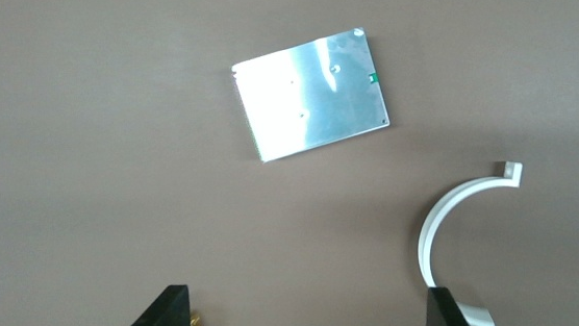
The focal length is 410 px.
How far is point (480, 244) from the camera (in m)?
0.452
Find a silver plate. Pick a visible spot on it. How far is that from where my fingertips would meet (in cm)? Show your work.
Where the fingertips would meet: pixel (308, 309), depth ≈ 16.4 cm
Silver plate: pixel (310, 95), depth ≈ 39.2 cm
Ahead = object depth - fingertip depth = 39.2 - 16.4 = 22.8 cm
Right of the fingertips ≈ -1.2 cm
Down from the fingertips ≈ -12.2 cm
Distance = √(ahead² + right² + down²) = √(22.8² + (-1.2)² + (-12.2)²) = 25.9 cm
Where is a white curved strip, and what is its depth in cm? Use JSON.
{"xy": [479, 318], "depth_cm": 44.1}
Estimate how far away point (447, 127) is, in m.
0.436
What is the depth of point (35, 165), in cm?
43.4
